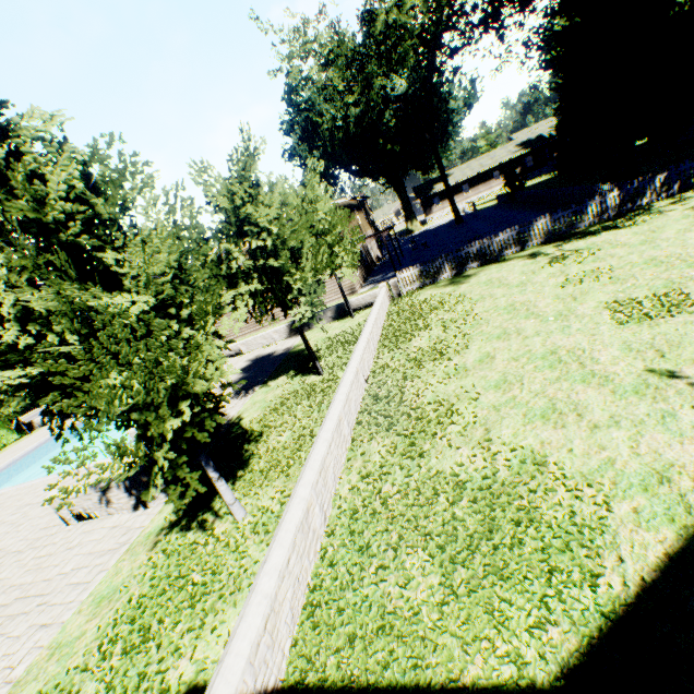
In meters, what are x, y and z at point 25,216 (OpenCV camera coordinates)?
(-4.55, -1.84, 4.92)

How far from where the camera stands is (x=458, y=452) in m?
6.34

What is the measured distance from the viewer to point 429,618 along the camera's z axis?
4007 mm

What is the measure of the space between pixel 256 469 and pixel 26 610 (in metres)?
5.28

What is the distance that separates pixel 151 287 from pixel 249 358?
52.0ft

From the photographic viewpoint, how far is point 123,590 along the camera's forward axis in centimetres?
660

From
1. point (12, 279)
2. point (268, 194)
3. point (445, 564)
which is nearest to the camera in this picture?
point (445, 564)

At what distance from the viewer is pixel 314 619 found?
4537mm

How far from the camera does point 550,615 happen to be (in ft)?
11.8

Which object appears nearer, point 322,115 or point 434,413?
point 434,413

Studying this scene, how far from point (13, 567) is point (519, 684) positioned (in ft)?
40.2

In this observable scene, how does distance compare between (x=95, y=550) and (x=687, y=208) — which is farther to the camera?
(x=687, y=208)

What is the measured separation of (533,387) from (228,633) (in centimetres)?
671

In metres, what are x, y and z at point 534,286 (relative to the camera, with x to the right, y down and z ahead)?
(6.63, -2.15, 12.42)

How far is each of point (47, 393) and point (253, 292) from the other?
615 centimetres

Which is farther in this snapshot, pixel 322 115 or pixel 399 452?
pixel 322 115

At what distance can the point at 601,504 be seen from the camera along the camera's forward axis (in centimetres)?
440

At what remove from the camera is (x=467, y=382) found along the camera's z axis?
330 inches

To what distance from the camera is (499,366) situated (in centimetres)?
848

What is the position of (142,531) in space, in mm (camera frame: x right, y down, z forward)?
(-4827, 4359, 8207)

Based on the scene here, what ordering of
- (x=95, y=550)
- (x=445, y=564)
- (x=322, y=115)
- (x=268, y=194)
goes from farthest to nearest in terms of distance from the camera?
(x=322, y=115) > (x=268, y=194) > (x=95, y=550) > (x=445, y=564)

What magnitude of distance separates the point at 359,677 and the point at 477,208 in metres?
53.9

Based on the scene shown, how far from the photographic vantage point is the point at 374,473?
22.2 ft
